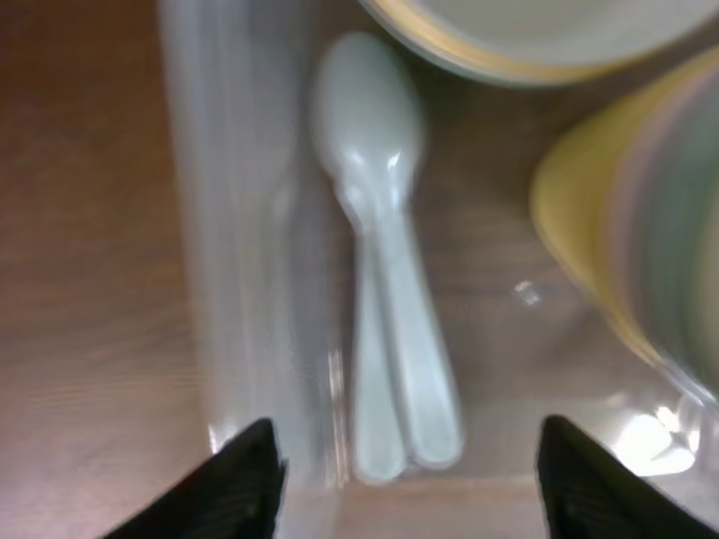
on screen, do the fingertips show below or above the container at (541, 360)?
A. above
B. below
B
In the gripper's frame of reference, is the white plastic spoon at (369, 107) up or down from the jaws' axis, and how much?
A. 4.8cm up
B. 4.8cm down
A
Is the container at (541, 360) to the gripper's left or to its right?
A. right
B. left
A
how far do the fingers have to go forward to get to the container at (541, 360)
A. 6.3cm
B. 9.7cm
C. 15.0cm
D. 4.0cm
B
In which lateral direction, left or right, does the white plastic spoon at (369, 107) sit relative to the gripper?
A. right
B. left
B
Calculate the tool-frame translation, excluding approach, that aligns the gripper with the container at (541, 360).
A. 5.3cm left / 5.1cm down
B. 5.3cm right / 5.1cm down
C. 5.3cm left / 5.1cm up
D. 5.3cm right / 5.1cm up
B
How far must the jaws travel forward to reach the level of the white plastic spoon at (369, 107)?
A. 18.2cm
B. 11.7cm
B
